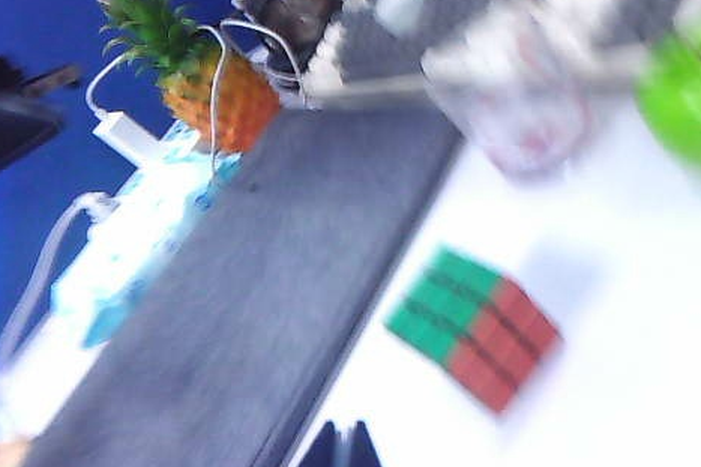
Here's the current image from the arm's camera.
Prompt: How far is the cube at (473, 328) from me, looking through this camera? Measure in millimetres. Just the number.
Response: 326

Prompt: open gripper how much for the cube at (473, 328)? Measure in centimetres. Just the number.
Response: 5.4

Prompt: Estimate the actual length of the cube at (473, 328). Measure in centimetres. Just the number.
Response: 7.6

